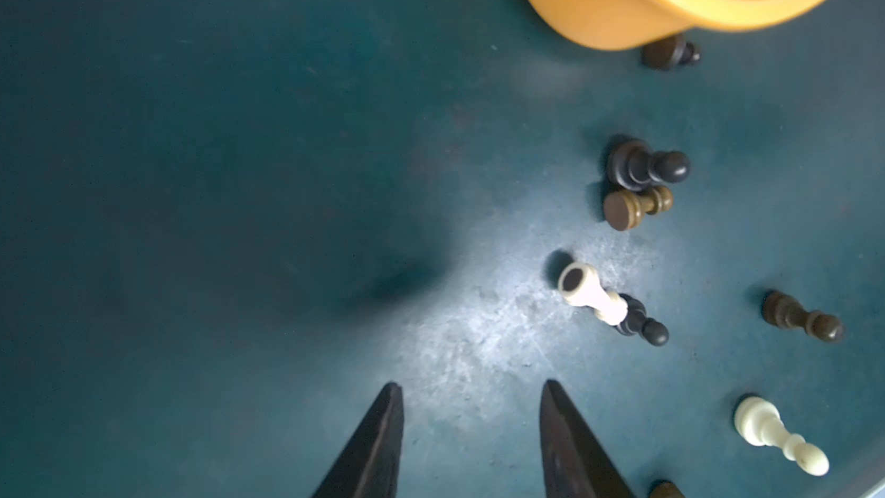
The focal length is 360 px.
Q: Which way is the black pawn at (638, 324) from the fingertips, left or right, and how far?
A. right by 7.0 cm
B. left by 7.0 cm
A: A. right by 7.0 cm
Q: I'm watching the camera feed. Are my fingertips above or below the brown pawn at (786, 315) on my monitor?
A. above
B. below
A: B. below
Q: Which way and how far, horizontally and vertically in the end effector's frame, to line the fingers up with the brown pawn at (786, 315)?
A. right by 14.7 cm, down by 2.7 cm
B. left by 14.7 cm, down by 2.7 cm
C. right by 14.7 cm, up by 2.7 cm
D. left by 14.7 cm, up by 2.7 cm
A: A. right by 14.7 cm, down by 2.7 cm
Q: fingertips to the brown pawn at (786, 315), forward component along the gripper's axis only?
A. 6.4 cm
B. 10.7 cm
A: A. 6.4 cm
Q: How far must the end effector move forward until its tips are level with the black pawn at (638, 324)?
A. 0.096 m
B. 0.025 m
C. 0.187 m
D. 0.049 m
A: D. 0.049 m
